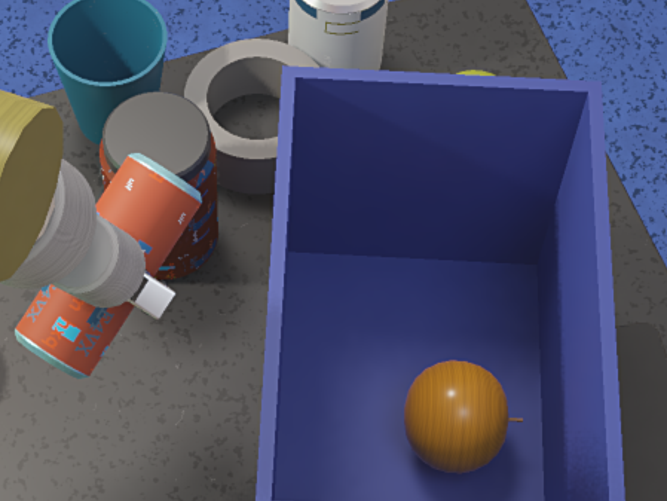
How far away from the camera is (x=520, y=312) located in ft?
4.023

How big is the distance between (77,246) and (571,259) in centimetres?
36.0

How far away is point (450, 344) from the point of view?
1.211m

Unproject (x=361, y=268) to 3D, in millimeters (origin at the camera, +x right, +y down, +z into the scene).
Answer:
(21, 13, 1239)

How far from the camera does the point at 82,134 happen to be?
1292 mm

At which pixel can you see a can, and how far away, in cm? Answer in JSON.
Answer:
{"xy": [153, 225], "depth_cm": 99.5}

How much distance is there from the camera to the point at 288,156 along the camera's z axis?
102.6cm

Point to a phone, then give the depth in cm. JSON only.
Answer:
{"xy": [657, 437], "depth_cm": 117.5}

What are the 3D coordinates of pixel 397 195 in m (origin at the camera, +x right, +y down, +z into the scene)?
(0.044, -0.038, 1.171)

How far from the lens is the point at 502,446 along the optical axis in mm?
1172

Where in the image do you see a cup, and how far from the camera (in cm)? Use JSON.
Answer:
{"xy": [106, 52], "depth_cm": 128.4}

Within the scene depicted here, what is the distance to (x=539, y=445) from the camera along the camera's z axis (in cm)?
117.4

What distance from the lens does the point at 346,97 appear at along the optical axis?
42.25 inches

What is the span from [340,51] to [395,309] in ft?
0.660

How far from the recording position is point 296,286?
1.229 meters

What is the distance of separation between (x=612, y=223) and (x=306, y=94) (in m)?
0.312
